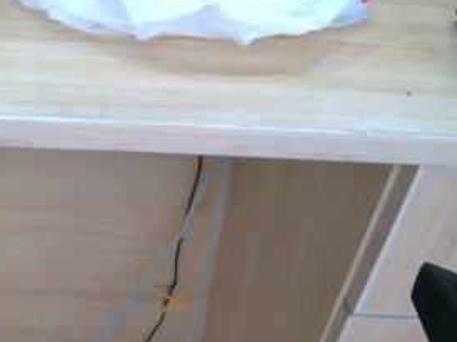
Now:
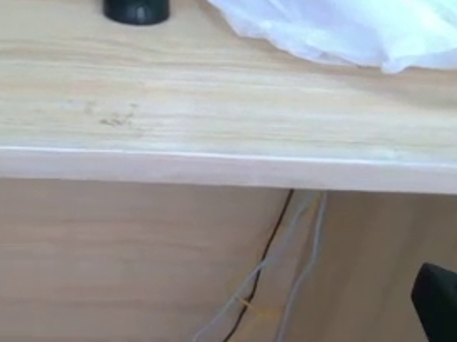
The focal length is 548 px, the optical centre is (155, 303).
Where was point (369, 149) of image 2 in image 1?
[79, 108]
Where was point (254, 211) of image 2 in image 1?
[161, 197]
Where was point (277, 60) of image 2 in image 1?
[45, 30]
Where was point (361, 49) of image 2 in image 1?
[116, 17]
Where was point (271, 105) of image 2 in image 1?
[8, 70]
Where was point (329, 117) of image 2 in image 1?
[59, 80]
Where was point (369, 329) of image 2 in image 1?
[249, 312]
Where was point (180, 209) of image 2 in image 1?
[88, 195]
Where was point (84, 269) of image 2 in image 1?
[2, 255]
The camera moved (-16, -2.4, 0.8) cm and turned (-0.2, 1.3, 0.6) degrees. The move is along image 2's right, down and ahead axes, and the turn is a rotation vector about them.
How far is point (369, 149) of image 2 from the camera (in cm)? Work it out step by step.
Match in image 1: (79, 108)
Lens distortion: small
With the camera's turn undone = (79, 108) rotated by (0.2, -1.3, -0.6) degrees = (64, 106)
Disparity in x = 64 - 369 = -305 px
Pixels from centre = 64 - 155 = -91 px
Depth = (focal length · move right - pixels from centre · move ahead) / disparity = (548 · (-16) - (-91) · 0.8) / (-305) = (-8768 - (-72.8)) / (-305) = -8695.2 / (-305) = 28.5 cm
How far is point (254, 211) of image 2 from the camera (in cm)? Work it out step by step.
Match in image 1: (161, 197)
Lens distortion: small
With the camera's turn undone = (161, 197) rotated by (0.2, -1.3, -0.6) degrees = (147, 195)
Disparity in x = 147 - 254 = -107 px
Pixels from centre = 147 - 155 = -8 px
Depth = (focal length · move right - pixels from centre · move ahead) / disparity = (548 · (-16) - (-8) · 0.8) / (-107) = (-8768 - (-6.4)) / (-107) = -8761.6 / (-107) = 81.9 cm
